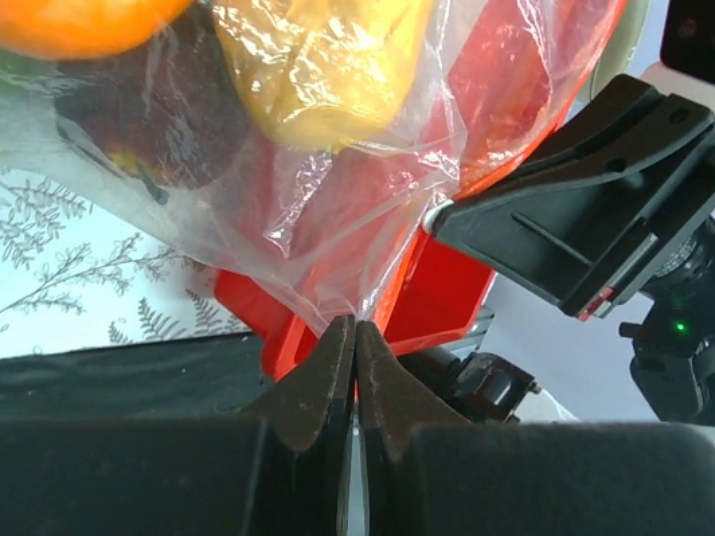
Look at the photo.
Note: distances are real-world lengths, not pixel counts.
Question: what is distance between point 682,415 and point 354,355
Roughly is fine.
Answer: 30 centimetres.

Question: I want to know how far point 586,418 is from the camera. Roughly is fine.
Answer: 79 centimetres.

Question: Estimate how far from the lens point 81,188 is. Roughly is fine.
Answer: 23 centimetres.

